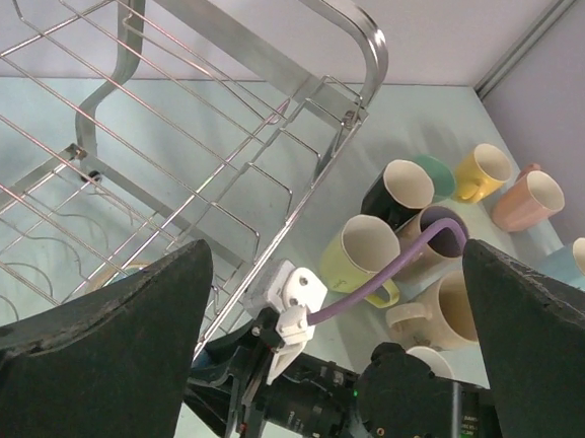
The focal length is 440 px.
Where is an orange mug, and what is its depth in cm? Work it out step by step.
Pixel: (529, 202)
Opposite edges: (502, 229), (552, 178)
Span in pixels = √((552 - 502)² + (229 - 178)²) = 71 px
Physical span ≈ 12.5 cm
Distance from the camera = focal length × physical span / span in pixels = 440 × 12.5 / 71 = 77.5 cm
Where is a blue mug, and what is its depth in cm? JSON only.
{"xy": [578, 265], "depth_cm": 69.4}
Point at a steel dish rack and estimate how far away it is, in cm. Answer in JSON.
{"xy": [171, 179], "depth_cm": 61.5}
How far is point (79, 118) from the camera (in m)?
0.468
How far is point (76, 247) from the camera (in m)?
0.481
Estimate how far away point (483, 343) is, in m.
0.128
